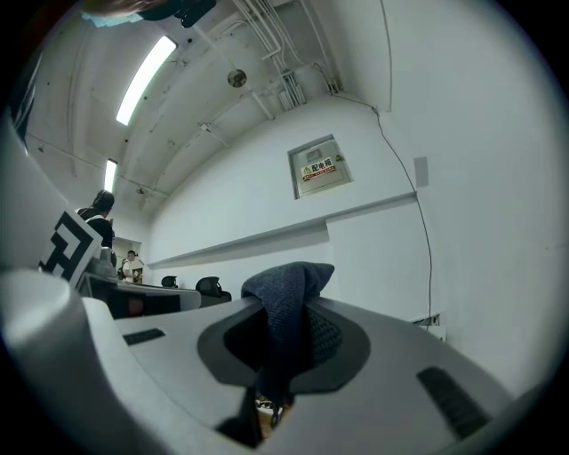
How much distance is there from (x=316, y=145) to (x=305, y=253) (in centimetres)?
102.9

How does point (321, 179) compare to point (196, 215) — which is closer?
point (321, 179)

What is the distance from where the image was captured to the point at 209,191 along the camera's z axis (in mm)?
1806

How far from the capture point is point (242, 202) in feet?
4.473

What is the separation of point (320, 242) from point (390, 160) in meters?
0.829

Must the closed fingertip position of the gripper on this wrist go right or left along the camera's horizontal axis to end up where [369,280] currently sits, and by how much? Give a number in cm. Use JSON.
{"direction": "right", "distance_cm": 53.4}

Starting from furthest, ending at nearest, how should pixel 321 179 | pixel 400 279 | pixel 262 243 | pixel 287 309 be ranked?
pixel 262 243
pixel 321 179
pixel 400 279
pixel 287 309

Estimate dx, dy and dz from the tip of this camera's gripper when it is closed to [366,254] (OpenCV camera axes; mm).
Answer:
(529, 126, 671)

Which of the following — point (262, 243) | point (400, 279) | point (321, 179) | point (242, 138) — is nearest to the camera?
point (400, 279)

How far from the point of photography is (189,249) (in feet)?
5.514

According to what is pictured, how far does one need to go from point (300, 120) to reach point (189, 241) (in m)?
2.208

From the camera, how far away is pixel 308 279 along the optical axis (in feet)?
0.319

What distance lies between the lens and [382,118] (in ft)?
2.541

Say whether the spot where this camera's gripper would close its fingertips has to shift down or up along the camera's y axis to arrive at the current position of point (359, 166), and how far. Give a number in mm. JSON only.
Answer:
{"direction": "up", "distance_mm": 504}

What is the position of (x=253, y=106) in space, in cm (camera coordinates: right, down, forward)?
(-44.3, -168.7, 147.2)

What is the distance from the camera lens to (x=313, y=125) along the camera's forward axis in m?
1.212

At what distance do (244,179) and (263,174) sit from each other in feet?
0.932

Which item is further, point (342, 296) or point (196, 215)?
point (196, 215)

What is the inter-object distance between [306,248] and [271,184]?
2.206ft

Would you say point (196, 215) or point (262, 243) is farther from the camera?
point (196, 215)

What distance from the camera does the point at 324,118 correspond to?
1.169m

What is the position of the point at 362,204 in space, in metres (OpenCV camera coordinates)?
(0.506, -0.145, 0.809)

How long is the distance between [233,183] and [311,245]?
1195 millimetres

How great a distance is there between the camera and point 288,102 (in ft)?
4.647

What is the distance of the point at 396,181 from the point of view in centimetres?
72.9

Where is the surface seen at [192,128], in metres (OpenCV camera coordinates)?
(-1.630, -1.726, 1.751)

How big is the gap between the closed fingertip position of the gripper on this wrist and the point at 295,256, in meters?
1.045
